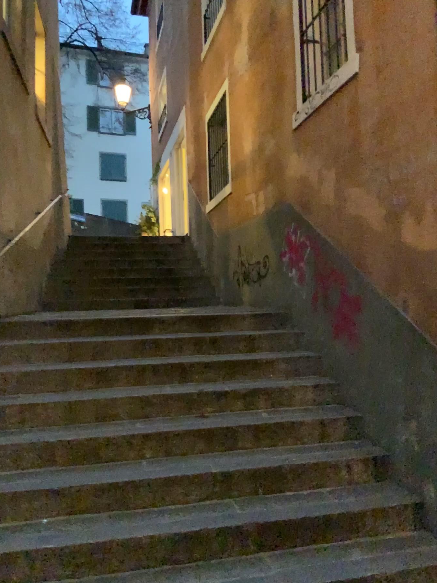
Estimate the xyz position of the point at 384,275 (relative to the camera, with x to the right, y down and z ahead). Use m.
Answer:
(0.99, -0.10, 3.08)

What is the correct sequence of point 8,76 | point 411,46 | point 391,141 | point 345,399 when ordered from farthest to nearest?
point 8,76 → point 345,399 → point 391,141 → point 411,46

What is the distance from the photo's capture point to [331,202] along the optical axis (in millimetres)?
3731

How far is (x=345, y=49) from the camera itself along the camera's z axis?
3534mm

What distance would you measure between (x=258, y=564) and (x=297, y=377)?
1.58 meters

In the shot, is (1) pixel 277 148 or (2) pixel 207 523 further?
(1) pixel 277 148

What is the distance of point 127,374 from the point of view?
358 centimetres

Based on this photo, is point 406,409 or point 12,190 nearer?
point 406,409

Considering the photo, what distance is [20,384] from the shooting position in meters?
3.40

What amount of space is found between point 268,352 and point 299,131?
1868mm

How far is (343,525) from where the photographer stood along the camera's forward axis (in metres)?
2.62

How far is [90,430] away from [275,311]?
2.13 meters

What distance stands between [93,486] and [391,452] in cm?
166

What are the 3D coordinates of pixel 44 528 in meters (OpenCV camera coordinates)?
(-0.84, 1.14, 2.51)

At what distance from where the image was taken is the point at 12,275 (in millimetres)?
4596

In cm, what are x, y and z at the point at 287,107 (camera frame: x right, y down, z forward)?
(63, -168, 470)

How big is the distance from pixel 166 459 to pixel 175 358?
1008mm

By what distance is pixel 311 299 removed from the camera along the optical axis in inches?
160

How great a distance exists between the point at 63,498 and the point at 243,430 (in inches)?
44.6

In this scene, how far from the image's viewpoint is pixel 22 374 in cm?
348

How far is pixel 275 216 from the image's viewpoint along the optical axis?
4873 millimetres

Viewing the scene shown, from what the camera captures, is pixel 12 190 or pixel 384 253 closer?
pixel 384 253

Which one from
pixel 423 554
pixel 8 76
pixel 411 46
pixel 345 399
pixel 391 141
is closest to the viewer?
pixel 423 554
